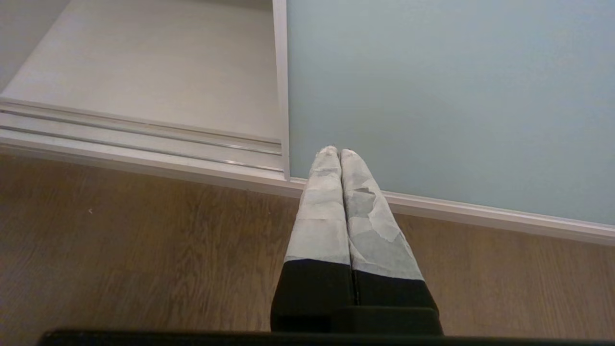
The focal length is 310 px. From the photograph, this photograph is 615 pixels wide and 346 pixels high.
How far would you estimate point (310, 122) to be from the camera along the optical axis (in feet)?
1.591

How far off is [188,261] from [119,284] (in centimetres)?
15.1

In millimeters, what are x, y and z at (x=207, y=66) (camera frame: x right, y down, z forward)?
(-276, -291, 831)

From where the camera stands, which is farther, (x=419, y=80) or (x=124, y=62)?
(x=124, y=62)

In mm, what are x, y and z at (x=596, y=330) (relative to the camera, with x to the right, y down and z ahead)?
(645, 353, 684)

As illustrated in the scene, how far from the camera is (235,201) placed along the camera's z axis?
0.765m

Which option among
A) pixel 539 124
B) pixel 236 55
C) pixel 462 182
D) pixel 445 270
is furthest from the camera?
pixel 236 55

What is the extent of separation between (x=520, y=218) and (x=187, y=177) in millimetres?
796

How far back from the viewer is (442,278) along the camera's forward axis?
2.355 feet

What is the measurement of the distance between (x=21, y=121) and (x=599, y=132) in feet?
3.756

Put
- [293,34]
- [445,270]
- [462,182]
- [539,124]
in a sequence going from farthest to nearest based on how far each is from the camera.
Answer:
1. [445,270]
2. [462,182]
3. [539,124]
4. [293,34]

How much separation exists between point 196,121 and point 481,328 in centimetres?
81.8

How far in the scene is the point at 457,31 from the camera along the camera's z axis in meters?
0.305

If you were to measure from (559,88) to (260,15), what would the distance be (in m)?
0.811

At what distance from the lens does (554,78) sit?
346mm

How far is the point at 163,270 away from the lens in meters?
0.687

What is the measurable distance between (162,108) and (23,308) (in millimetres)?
519

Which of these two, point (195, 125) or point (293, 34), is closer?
point (293, 34)

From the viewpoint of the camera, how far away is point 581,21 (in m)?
0.282

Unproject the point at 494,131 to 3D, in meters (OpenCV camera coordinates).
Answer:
(0.269, -0.061, 0.444)

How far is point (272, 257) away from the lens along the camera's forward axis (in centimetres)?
71.5

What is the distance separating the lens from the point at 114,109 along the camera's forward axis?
76.0 cm

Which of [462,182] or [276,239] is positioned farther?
[276,239]
